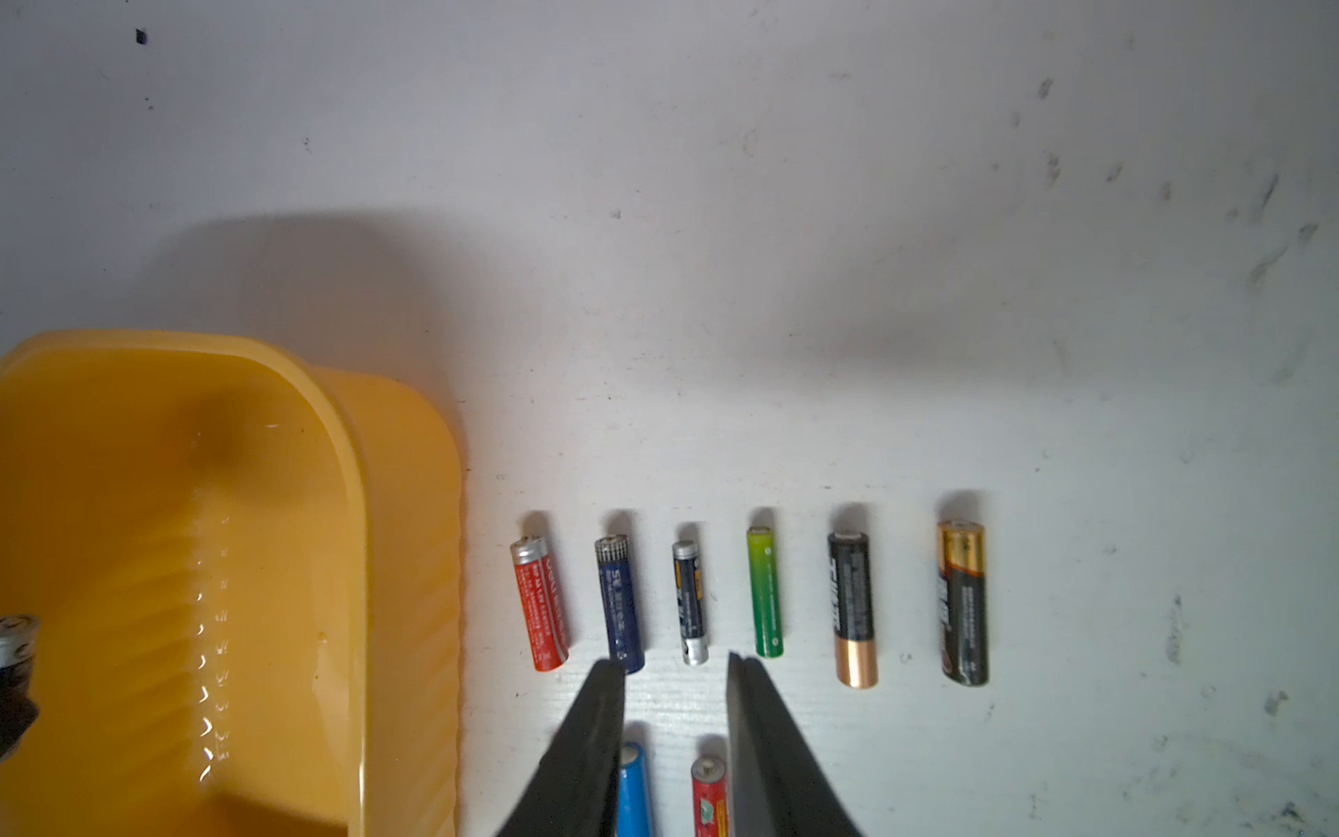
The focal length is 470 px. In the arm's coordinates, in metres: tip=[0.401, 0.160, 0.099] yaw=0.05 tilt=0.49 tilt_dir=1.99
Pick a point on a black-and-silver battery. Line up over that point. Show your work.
Black-and-silver battery: at (685, 550)
Going straight down, the gripper lands at: (712, 555)
Offset right in the picture ≈ -0.010 m
Offset up in the picture ≈ 0.003 m
Picture right, in the arm's axes = (cos(yaw), sin(yaw)) = (cos(0.05), sin(0.05)) = (0.999, 0.050)
Picture up, in the arm's axes = (-sin(yaw), cos(yaw)) = (-0.050, 0.999)
Move = offset right × picture right + offset up × picture up = -0.010 × (0.999, 0.050) + 0.003 × (-0.050, 0.999) = (-0.010, 0.002) m
Target = tip + move = (0.401, 0.160) + (-0.010, 0.002) = (0.391, 0.162) m
Length of the move = √((-0.010)² + 0.002²) = 0.010 m
Already lined up (within 0.02 m)? 0.010 < 0.02, so yes
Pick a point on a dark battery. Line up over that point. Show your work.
Dark battery: at (611, 547)
Going straight down, the gripper lands at: (712, 555)
Offset right in the picture ≈ -0.037 m
Offset up in the picture ≈ 0.004 m
Picture right, in the arm's axes = (cos(yaw), sin(yaw)) = (cos(0.05), sin(0.05)) = (0.999, 0.050)
Picture up, in the arm's axes = (-sin(yaw), cos(yaw)) = (-0.050, 0.999)
Move = offset right × picture right + offset up × picture up = -0.037 × (0.999, 0.050) + 0.004 × (-0.050, 0.999) = (-0.037, 0.002) m
Target = tip + move = (0.401, 0.160) + (-0.037, 0.002) = (0.364, 0.162) m
Length of the move = √((-0.037)² + 0.002²) = 0.037 m
Already lined up (within 0.02 m)? 0.037 ≥ 0.02, so no
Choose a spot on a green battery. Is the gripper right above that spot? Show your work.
Green battery: at (760, 536)
Going straight down, the gripper lands at: (712, 555)
Offset right in the picture ≈ 0.018 m
Offset up in the picture ≈ 0.010 m
Picture right, in the arm's axes = (cos(yaw), sin(yaw)) = (cos(0.05), sin(0.05)) = (0.999, 0.050)
Picture up, in the arm's axes = (-sin(yaw), cos(yaw)) = (-0.050, 0.999)
Move = offset right × picture right + offset up × picture up = 0.018 × (0.999, 0.050) + 0.010 × (-0.050, 0.999) = (0.017, 0.011) m
Target = tip + move = (0.401, 0.160) + (0.017, 0.011) = (0.418, 0.171) m
Length of the move = √(0.017² + 0.011²) = 0.02025 m
Lined up (within 0.02 m)? 0.02025 ≥ 0.02, so no
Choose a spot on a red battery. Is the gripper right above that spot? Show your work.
Red battery: at (541, 602)
Going straight down, the gripper lands at: (712, 555)
Offset right in the picture ≈ -0.066 m
Offset up in the picture ≈ -0.018 m
Picture right, in the arm's axes = (cos(yaw), sin(yaw)) = (cos(0.05), sin(0.05)) = (0.999, 0.050)
Picture up, in the arm's axes = (-sin(yaw), cos(yaw)) = (-0.050, 0.999)
Move = offset right × picture right + offset up × picture up = -0.066 × (0.999, 0.050) + (-0.018) × (-0.050, 0.999) = (-0.065, -0.021) m
Target = tip + move = (0.401, 0.160) + (-0.065, -0.021) = (0.336, 0.139) m
Length of the move = √((-0.065)² + (-0.021)²) = 0.068 m
Lined up (within 0.02 m)? 0.068 ≥ 0.02, so no
